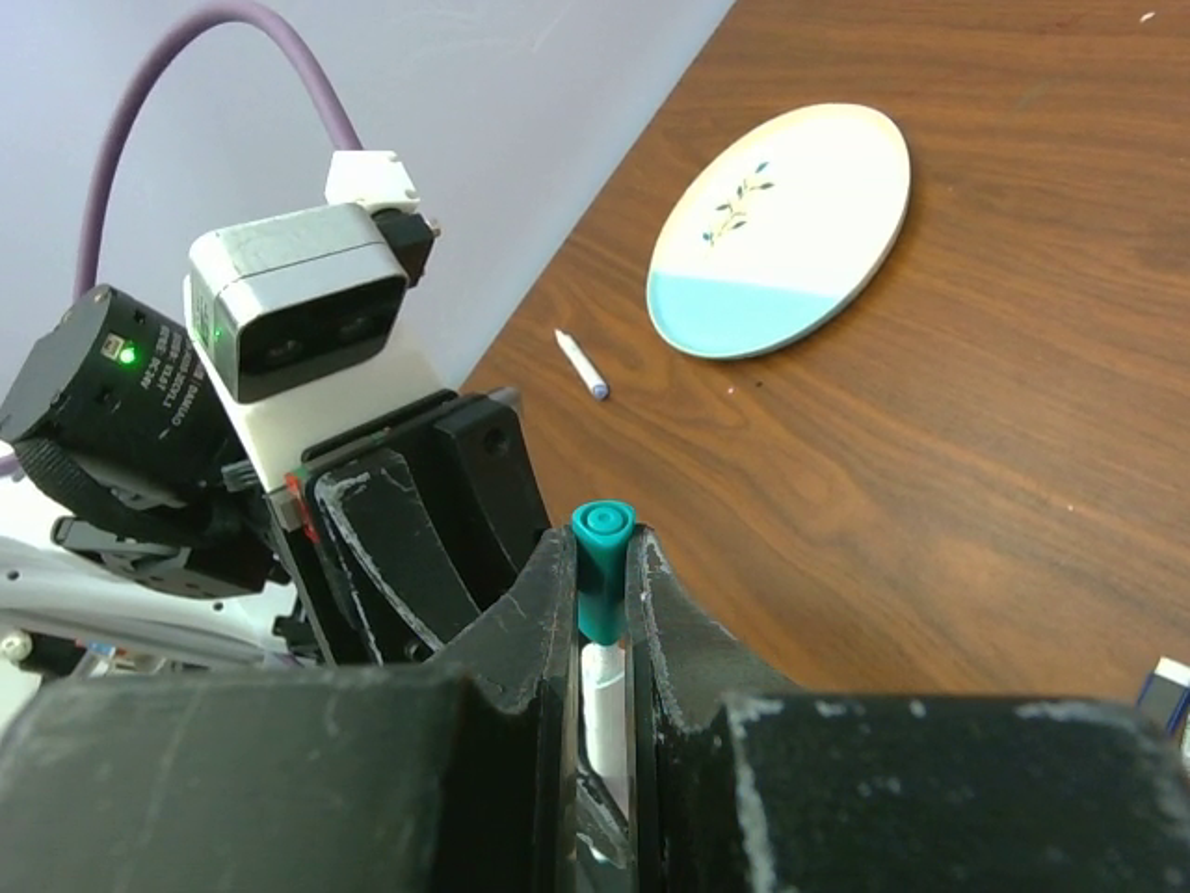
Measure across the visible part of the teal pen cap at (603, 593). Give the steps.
Physical span ~ 2.7 cm
Edge pixels: (603, 501), (603, 644)
Apparent span = 644 - 501 = 143 px
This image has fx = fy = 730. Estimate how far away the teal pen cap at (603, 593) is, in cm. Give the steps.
Depth = focal length * physical span / apparent span = 730 * 2.7 / 143 = 13.8 cm
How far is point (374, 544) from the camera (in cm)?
18.2
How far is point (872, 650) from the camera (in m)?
0.361
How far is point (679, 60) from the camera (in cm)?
70.8
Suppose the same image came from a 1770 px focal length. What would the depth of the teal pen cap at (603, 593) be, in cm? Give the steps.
Depth = focal length * physical span / apparent span = 1770 * 2.7 / 143 = 33.4 cm
